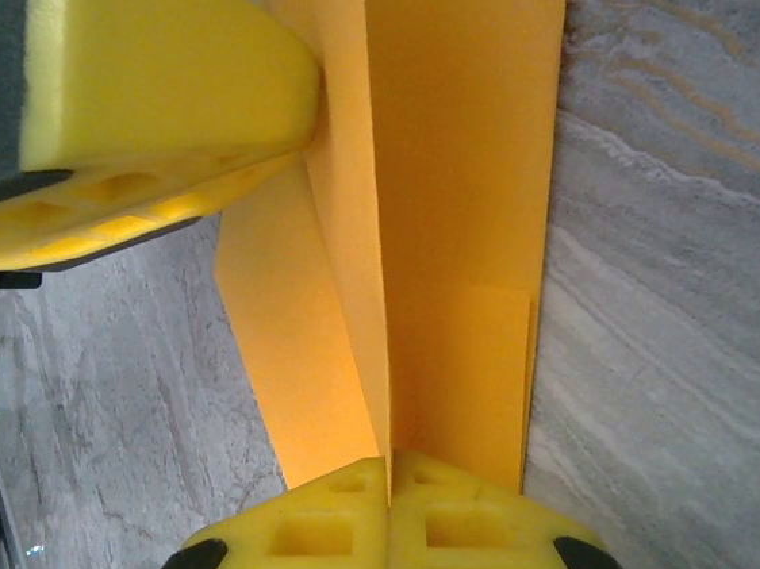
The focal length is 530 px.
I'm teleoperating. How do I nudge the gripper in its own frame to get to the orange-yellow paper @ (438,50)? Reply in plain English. About 0.3 in right, 2.7 in up and 1.1 in forward.
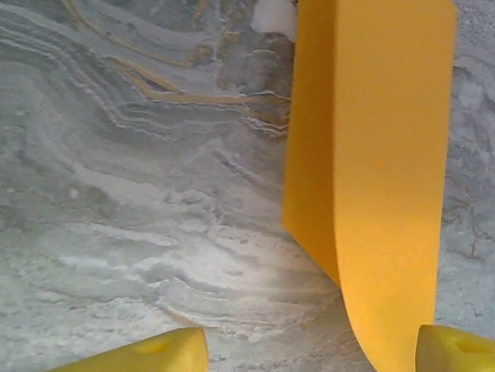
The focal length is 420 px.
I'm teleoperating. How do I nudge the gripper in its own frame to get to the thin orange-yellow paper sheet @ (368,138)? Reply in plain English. About 0.9 in right, 0.8 in up and 3.4 in forward.
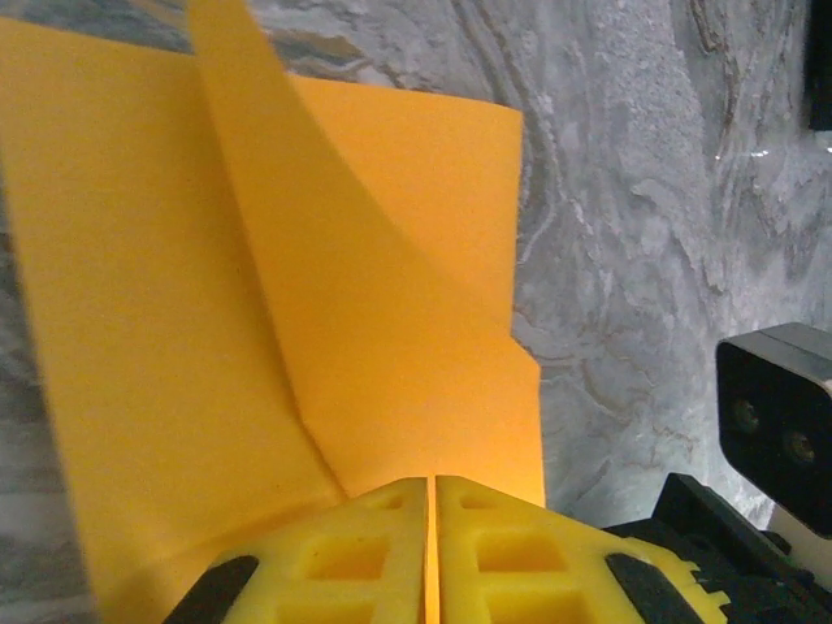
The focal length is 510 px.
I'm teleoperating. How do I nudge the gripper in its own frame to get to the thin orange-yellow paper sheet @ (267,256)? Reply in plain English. About 1.1 in left, 1.7 in up and 0.4 in forward.
